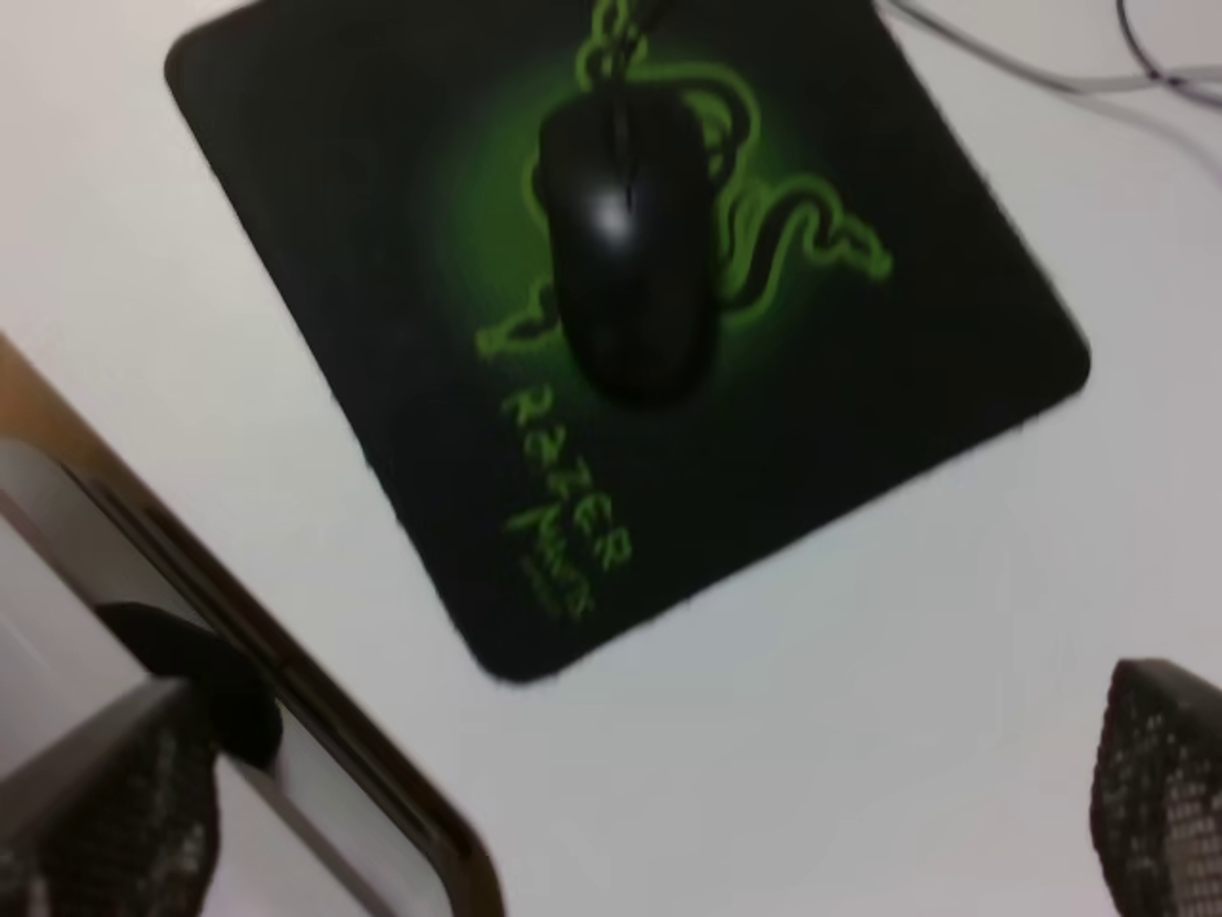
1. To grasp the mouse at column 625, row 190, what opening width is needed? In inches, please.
2.2 in
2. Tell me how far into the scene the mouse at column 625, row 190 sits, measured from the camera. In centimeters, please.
39.1 cm
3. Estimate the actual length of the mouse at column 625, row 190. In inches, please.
4.7 in
